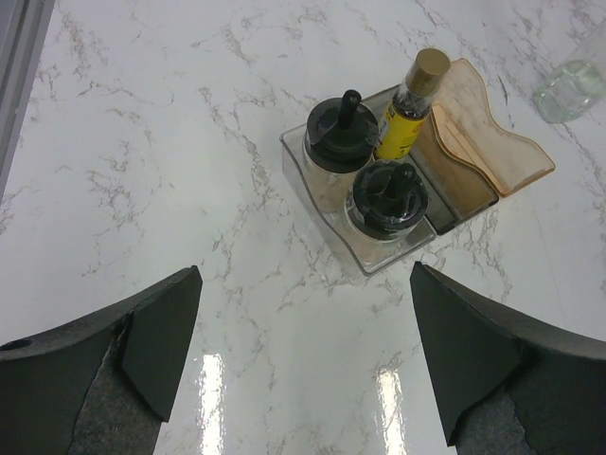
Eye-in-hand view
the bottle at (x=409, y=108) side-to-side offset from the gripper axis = Right by 9.1 cm
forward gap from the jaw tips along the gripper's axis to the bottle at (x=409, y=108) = 20.6 cm
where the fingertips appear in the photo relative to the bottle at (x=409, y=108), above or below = Below
